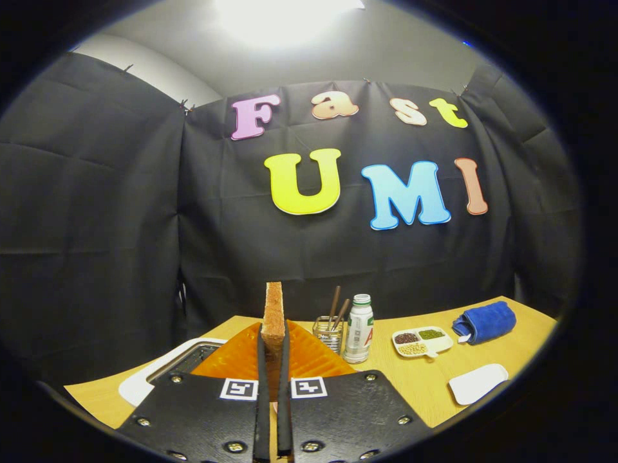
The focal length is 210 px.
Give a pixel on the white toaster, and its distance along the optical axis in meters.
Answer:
(156, 368), 0.144 meters

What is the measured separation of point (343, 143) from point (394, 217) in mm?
430

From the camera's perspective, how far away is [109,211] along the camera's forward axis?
0.515 m

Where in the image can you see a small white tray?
(478, 384)

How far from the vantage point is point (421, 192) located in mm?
781

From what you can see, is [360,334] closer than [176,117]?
Yes

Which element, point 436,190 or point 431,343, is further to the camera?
point 436,190

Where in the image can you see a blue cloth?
(485, 321)

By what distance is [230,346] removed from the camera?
0.308 feet

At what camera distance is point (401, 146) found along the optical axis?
814 millimetres

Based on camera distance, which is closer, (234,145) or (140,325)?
(140,325)

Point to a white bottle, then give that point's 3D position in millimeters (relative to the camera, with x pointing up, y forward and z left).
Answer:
[358, 327], at (-238, 412, -118)

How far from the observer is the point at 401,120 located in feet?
2.715

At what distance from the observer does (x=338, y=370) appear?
7.6 centimetres

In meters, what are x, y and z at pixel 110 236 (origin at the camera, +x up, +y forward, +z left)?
(-0.010, 0.512, 0.711)

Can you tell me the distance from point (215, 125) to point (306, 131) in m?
0.520

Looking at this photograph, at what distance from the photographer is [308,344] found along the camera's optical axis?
10.2 cm

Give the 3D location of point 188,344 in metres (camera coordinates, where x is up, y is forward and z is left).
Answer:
(-0.195, 0.234, 0.172)

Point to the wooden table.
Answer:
(423, 386)

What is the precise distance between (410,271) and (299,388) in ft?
2.683

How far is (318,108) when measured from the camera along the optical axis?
0.913 m

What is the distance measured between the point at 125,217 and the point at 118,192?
0.396ft
